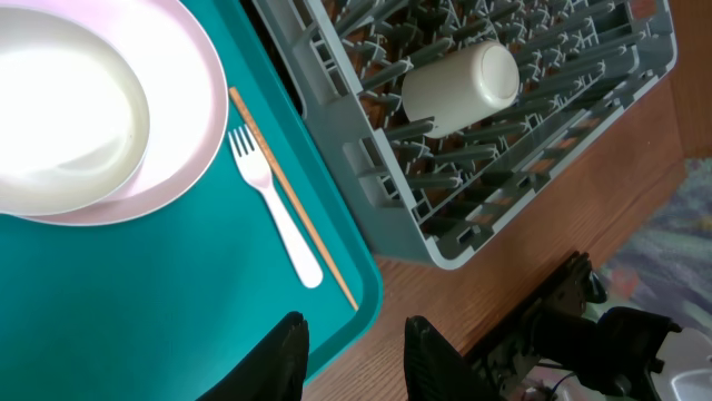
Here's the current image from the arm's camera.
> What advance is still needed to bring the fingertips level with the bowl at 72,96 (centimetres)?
18.8 centimeters
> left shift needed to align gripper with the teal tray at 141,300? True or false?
true
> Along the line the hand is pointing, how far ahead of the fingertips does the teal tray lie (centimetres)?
14.6 centimeters
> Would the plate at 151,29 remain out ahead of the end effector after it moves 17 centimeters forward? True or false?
true
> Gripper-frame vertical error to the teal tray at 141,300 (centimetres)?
down 12.0 centimeters
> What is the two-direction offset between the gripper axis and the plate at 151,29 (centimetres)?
left 15.6 centimeters, up 6.9 centimeters
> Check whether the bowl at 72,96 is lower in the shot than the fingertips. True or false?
false
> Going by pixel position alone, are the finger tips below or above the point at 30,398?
above
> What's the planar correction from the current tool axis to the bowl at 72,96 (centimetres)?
left 20.0 centimeters, up 2.7 centimeters
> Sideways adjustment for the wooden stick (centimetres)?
left 10.2 centimeters
